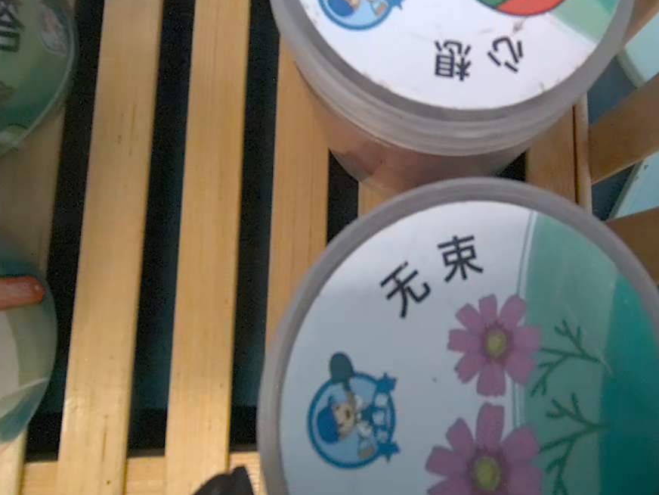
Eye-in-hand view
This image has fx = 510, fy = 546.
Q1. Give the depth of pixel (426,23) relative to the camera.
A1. 10.3cm

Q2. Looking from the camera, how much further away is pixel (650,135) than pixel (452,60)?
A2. 3.3cm

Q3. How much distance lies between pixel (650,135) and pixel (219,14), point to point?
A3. 16.2cm

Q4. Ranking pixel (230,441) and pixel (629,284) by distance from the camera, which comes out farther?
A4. pixel (230,441)

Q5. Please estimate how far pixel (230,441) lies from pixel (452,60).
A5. 14.9cm

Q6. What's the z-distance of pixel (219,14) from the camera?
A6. 20.5cm

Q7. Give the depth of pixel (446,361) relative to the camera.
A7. 9.5cm

